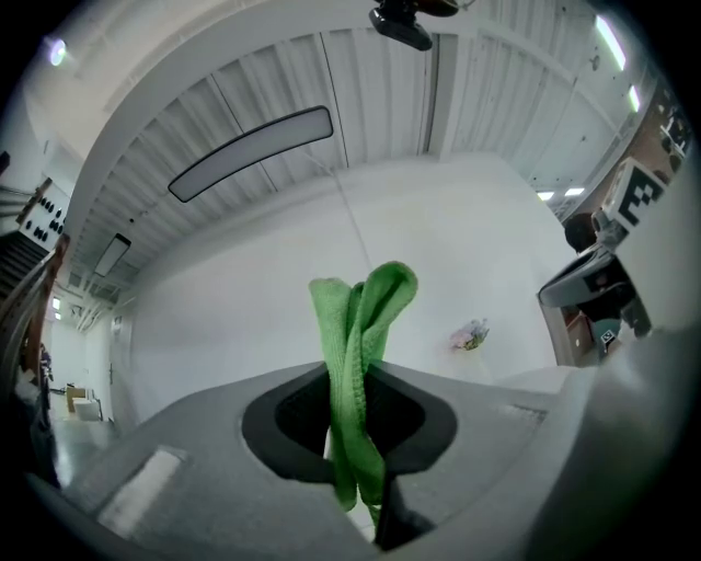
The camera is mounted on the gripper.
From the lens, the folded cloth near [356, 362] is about 0.084 m away.
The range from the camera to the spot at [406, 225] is 1.055 m.
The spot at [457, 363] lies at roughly 0.699 m from the camera.
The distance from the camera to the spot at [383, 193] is 1.206 m.
